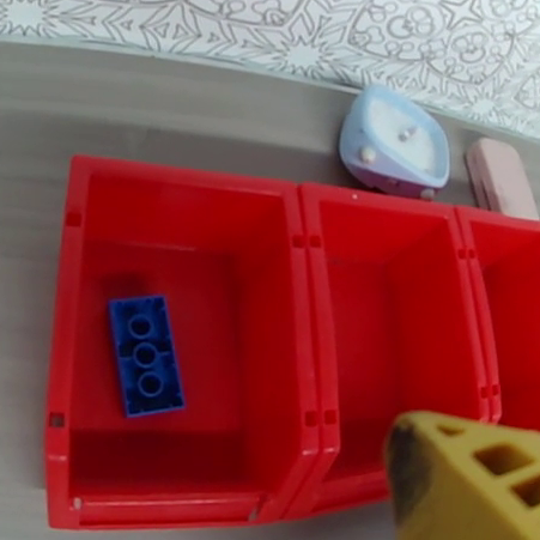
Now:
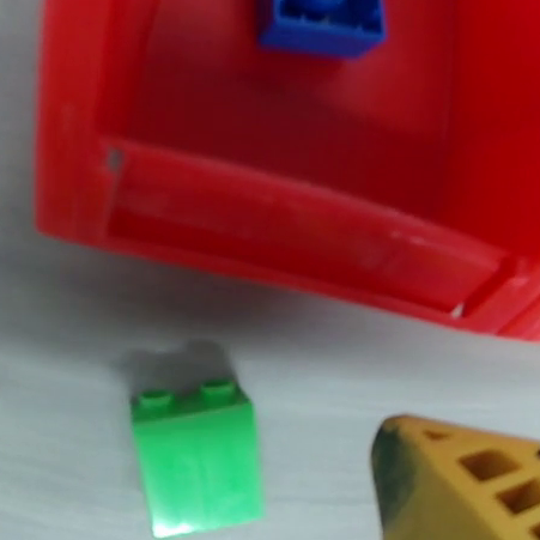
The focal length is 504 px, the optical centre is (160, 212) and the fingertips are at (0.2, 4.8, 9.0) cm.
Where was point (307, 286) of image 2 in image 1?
[176, 526]
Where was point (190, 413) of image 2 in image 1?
out of view
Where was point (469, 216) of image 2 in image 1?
[255, 469]
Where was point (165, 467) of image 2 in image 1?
out of view
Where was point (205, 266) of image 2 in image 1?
[124, 529]
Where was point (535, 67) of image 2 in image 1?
[270, 397]
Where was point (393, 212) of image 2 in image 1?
[197, 495]
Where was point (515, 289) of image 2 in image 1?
[271, 505]
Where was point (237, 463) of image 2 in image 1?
out of view
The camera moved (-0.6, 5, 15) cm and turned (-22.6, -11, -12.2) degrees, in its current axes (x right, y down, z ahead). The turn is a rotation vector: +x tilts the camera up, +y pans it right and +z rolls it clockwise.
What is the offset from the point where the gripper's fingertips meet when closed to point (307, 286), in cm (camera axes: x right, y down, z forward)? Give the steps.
In image 1: (176, 526)
Lens distortion: too large to triangulate
Depth ≈ 10.5 cm
Right of the camera = (x - centre x) * depth / focal length = (307 - 160) * 10.5 / 504 = 3.1 cm
Down from the camera = (y - centre y) * depth / focal length = (286 - 212) * 10.5 / 504 = 1.5 cm
From the fingertips = (right, down, depth) - fingertips = (3.1, 1.5, 10.5) - (0.2, 4.8, 9.0) = (2.9, -3.3, 1.5) cm
Between the fingers? no
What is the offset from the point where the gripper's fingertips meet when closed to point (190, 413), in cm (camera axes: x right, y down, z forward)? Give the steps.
In image 1: out of view, so can't triangulate
Depth ≈ 11.7 cm
Right of the camera ≈ 0.8 cm
Down from the camera ≈ 5.0 cm
From the fingertips = (right, down, depth) - fingertips = (0.8, 5.0, 11.7) - (0.2, 4.8, 9.0) = (0.6, 0.2, 2.7) cm
Between the fingers? no
